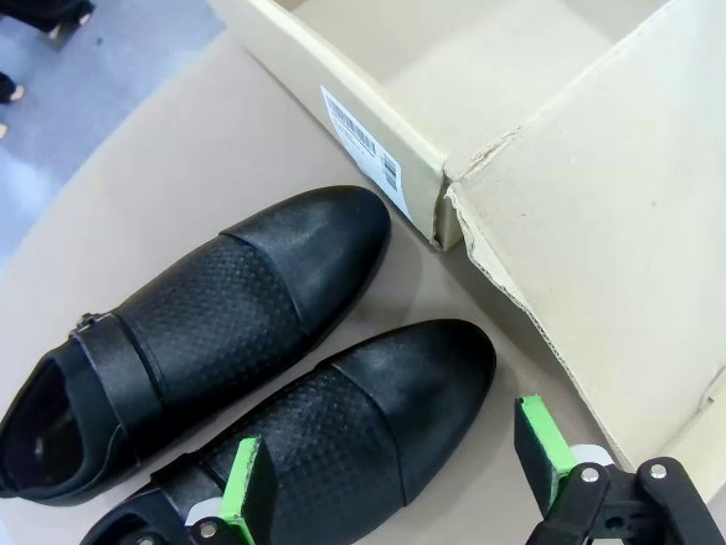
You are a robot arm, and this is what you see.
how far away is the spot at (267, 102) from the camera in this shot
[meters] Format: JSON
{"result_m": 0.284}
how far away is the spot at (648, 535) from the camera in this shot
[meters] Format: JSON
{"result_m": 0.071}
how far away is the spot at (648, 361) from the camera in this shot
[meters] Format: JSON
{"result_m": 0.186}
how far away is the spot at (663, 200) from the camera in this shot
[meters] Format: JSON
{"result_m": 0.158}
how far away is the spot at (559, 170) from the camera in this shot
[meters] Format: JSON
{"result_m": 0.142}
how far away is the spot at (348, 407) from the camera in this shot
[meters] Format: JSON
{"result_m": 0.202}
